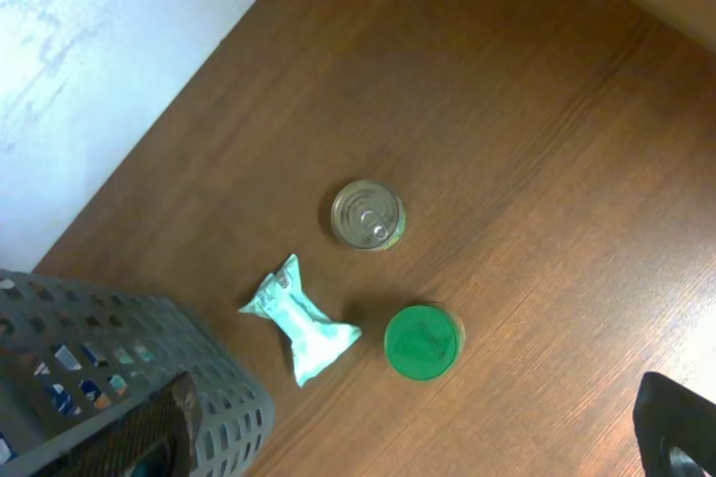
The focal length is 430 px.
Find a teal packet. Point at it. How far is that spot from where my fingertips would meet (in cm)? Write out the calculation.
Where the fingertips would meet: pixel (418, 395), depth ≈ 9.5 cm
Teal packet: pixel (321, 337), depth ≈ 44.2 cm
Forward = object depth - fingertip depth = 44.2 - 9.5 = 34.7 cm
Right of the fingertips ≈ -10.0 cm
Down from the fingertips ≈ 6.8 cm
Straight-line distance = √(forward² + right² + down²) = √(34.7² + (-10.0)² + 6.8²) = 36.7 cm
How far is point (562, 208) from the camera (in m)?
0.453
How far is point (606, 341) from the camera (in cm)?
42.9
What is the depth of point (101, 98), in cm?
48.1
